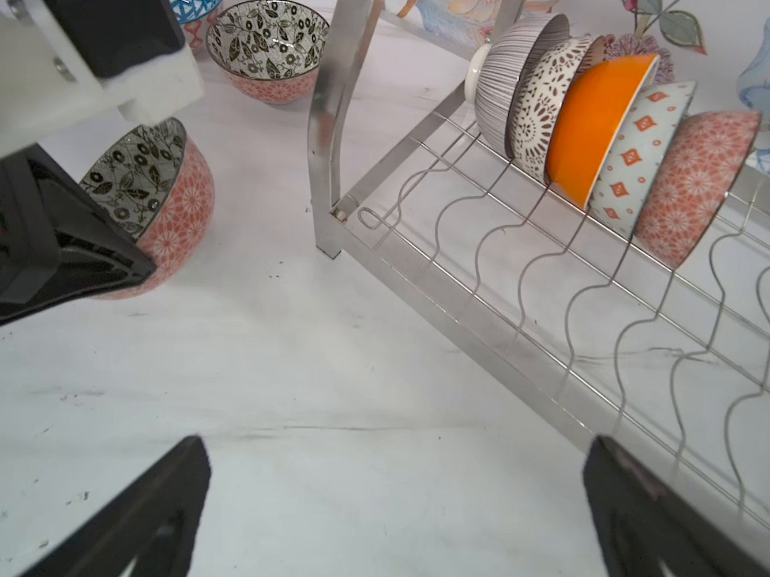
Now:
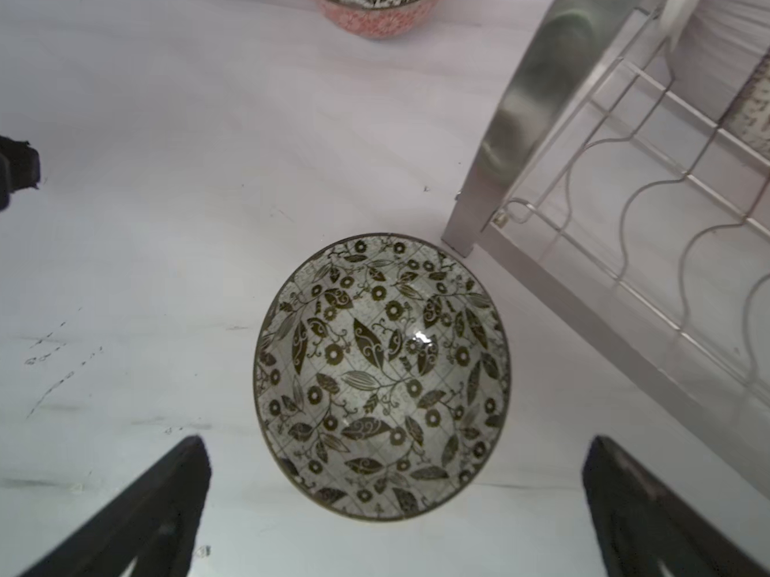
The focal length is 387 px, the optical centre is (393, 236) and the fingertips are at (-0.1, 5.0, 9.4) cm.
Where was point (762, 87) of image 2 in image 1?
[518, 131]
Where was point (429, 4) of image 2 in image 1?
[310, 79]
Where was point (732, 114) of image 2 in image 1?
[510, 152]
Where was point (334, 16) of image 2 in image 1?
[238, 85]
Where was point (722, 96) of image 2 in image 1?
[499, 139]
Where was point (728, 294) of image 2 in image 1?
[509, 269]
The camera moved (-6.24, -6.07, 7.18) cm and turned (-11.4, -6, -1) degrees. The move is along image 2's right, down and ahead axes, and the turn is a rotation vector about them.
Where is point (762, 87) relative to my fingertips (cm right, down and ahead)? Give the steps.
Match in image 1: (518, 131)
Lens distortion: small
Corrected for the turn = (518, 131) rotated by (11.4, 6, 1) degrees = (580, 38)
Disparity in x = 580 − 762 = -182 px
Pixels from centre = 580 − 393 = 187 px
Depth = (focal length × move right − pixels from centre × move ahead) / disparity = (387 × (-6.24) − 187 × 7.18) / (-182) = (-2414.88 − 1342.66) / (-182) = -3757.54 / (-182) = 20.6 cm
Right of the camera ≈ 19.8 cm
Down from the camera ≈ -7.4 cm
From the fingertips = (right, down, depth) − fingertips = (19.8, -7.4, 20.6) − (-0.1, 5.0, 9.4) = (19.9, -12.4, 11.2) cm
Would closing now pinch that exact spot? no
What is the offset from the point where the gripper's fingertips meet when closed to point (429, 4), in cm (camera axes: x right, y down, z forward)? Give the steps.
Match in image 1: (310, 79)
Lens distortion: small
Corrected for the turn = (310, 79) rotated by (11.4, 6, 1) degrees = (349, -17)
Disparity in x = 349 − 429 = -80 px
Pixels from centre = 349 − 393 = -44 px
Depth = (focal length × move right − pixels from centre × move ahead) / disparity = (387 × (-6.24) − (-44) × 7.18) / (-80) = (-2414.88 − (-315.92)) / (-80) = -2098.96 / (-80) = 26.2 cm
Right of the camera ≈ 2.5 cm
Down from the camera ≈ -14.7 cm
From the fingertips = (right, down, depth) − fingertips = (2.5, -14.7, 26.2) − (-0.1, 5.0, 9.4) = (2.6, -19.7, 16.8) cm
Would closing now pinch that exact spot? no
